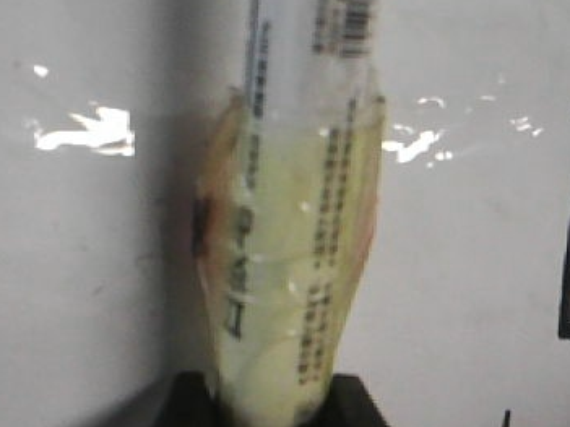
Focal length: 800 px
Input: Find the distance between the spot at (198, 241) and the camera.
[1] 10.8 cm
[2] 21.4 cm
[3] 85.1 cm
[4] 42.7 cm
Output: [1]
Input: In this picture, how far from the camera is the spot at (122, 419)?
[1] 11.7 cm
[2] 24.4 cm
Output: [1]
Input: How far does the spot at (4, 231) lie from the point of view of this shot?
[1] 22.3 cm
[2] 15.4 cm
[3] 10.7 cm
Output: [3]
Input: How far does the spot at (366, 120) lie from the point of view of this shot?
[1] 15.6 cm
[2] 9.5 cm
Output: [2]
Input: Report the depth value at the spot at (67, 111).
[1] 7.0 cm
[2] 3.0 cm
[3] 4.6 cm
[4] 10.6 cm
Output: [4]
